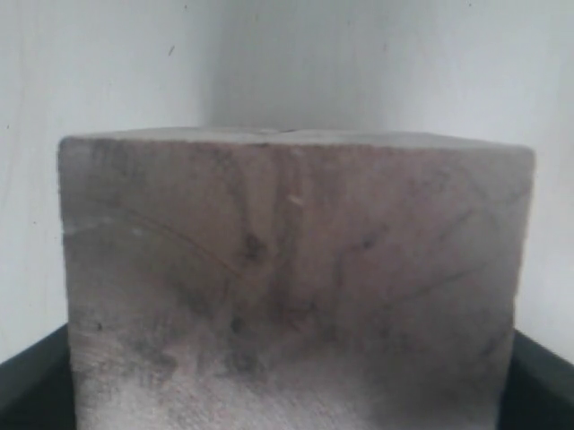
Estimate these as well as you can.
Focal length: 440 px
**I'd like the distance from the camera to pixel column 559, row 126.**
0.180 m

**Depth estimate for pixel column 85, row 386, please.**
0.074 m

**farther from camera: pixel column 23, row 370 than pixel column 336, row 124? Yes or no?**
No

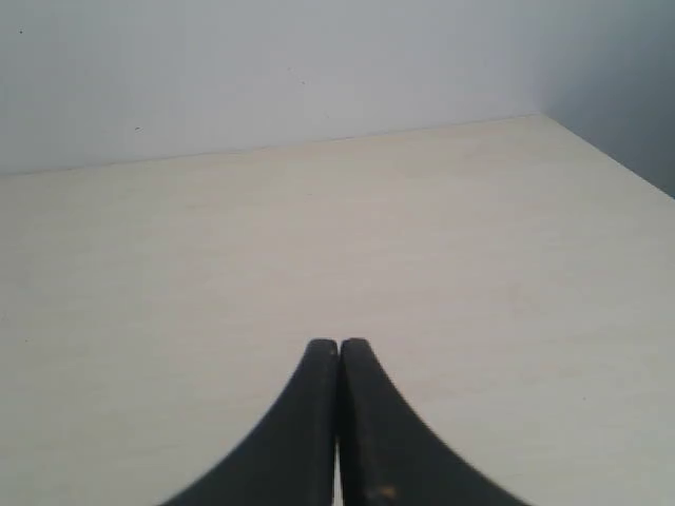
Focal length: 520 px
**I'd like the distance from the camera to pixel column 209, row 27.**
0.576 m

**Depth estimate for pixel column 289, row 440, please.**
0.076 m

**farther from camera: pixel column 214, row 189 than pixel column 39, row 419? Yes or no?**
Yes

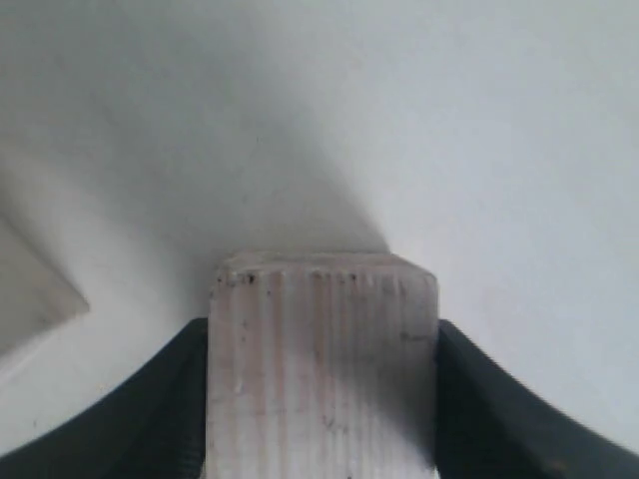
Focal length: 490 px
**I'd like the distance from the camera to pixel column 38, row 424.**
0.146 m

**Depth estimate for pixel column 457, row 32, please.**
0.143 m

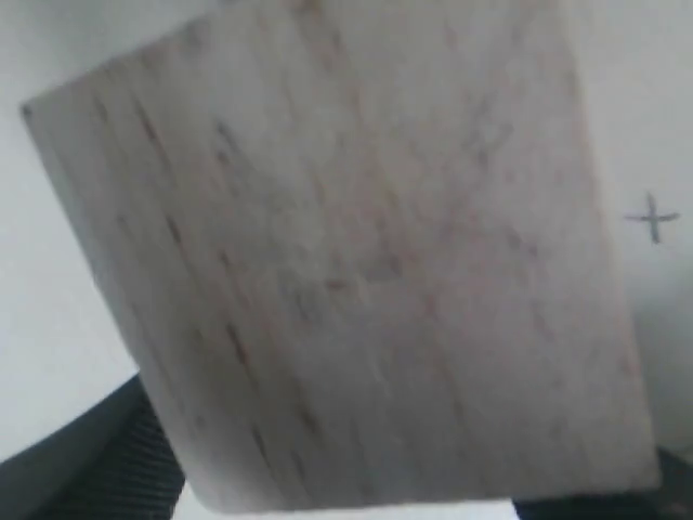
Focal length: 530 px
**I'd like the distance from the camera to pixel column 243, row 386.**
0.071 m

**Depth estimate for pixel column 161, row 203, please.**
0.063 m

